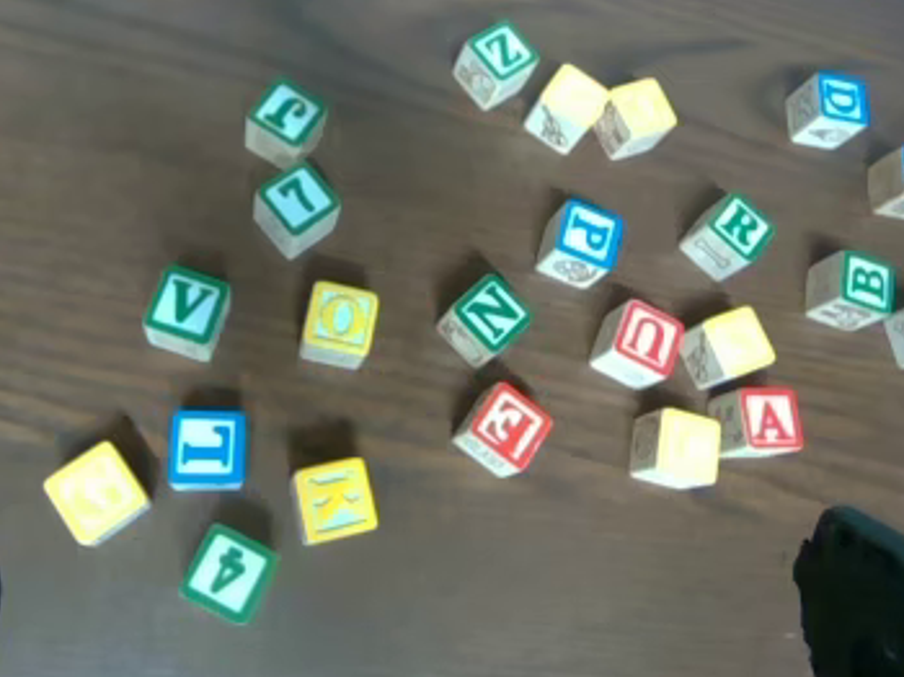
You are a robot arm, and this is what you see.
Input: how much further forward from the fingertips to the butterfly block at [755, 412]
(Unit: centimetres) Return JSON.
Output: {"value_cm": 25.6}
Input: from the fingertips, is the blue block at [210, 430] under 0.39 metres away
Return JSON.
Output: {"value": true}
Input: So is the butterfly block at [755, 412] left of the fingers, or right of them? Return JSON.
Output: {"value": "right"}
